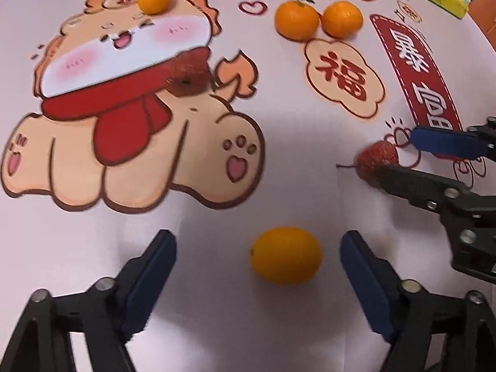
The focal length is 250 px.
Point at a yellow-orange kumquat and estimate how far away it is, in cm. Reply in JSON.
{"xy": [285, 254], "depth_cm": 11.5}
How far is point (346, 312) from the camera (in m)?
0.13
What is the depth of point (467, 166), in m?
0.20
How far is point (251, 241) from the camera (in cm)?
14.0
